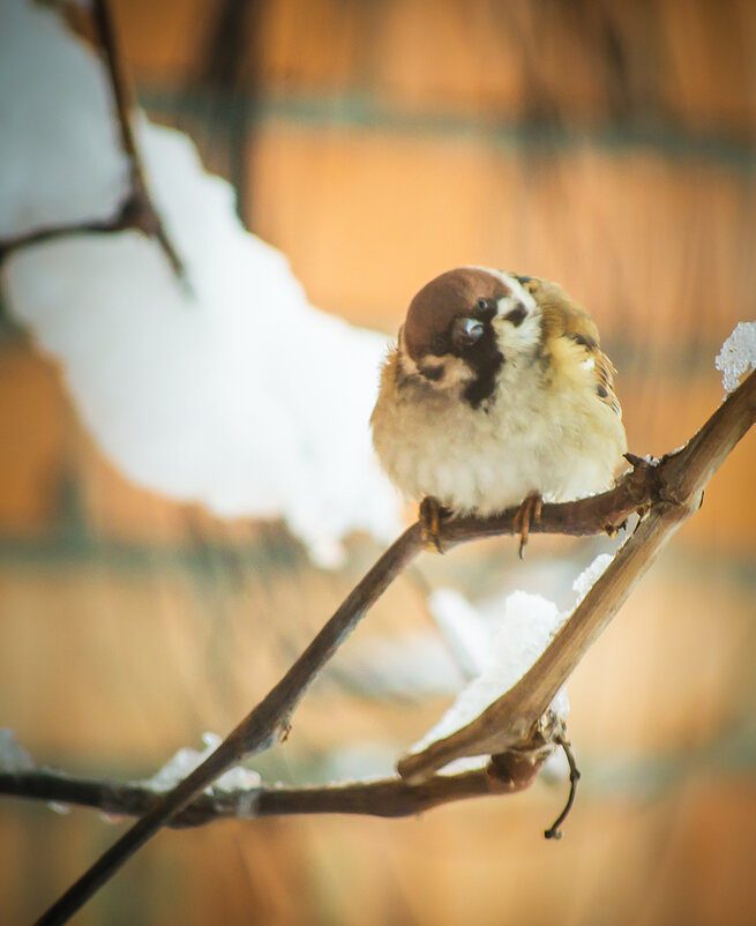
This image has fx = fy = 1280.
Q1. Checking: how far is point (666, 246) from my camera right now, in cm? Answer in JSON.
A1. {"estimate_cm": 46.5}

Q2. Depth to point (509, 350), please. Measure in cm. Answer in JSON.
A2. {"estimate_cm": 34.5}

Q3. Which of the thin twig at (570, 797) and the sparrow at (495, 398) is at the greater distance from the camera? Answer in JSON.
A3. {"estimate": "sparrow"}

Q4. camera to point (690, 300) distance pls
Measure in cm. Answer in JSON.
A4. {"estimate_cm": 43.4}

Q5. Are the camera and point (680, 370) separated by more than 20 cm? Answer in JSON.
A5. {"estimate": true}

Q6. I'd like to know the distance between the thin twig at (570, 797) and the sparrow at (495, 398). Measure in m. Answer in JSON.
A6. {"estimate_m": 0.108}

